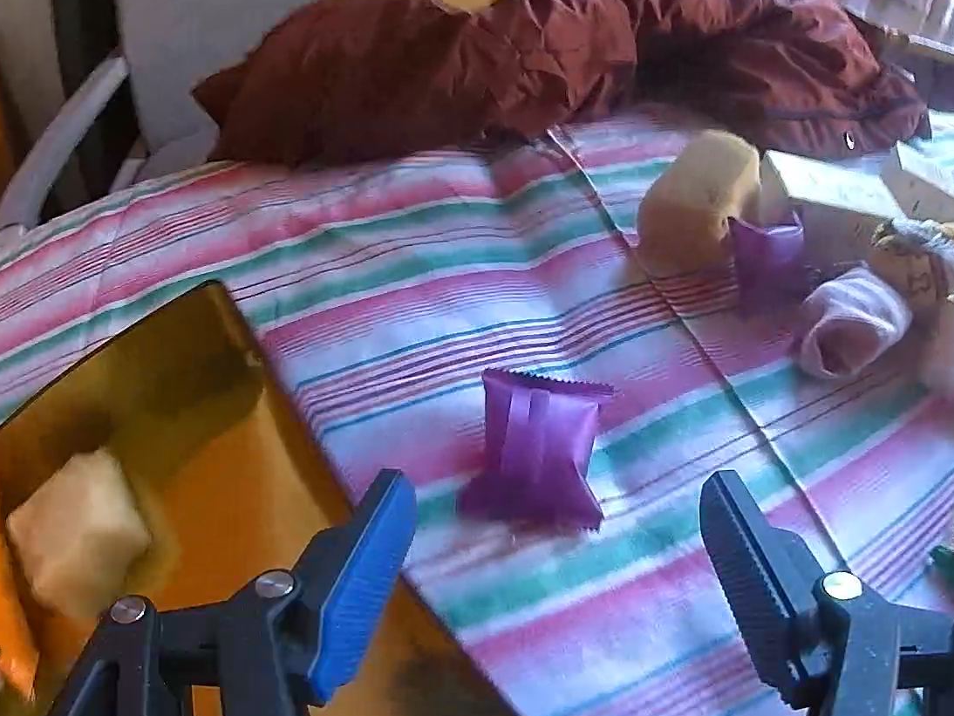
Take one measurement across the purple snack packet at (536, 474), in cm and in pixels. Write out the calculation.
Actual size ~ 6.2 cm
Opposite edges: (528, 528), (551, 378)
Apparent size = sqrt((551 - 528)**2 + (528 - 378)**2) = 152 px
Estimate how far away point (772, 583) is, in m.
0.077
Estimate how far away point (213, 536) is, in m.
0.190
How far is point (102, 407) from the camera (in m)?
0.195
